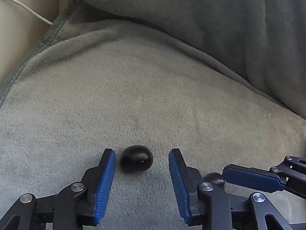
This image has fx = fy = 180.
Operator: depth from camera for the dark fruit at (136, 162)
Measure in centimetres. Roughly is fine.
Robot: 11 cm
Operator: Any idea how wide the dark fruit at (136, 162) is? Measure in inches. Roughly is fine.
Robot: 1 in
